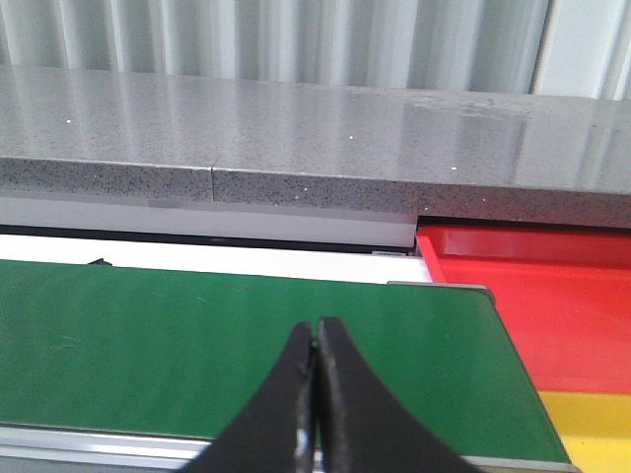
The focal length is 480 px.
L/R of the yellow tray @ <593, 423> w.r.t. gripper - Right.
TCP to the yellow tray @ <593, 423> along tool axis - 0.163 m.
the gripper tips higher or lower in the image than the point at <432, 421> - Higher.
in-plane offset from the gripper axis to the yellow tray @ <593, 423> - Right 0.183 m and down 0.168 m.
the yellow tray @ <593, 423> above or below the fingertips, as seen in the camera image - Below.
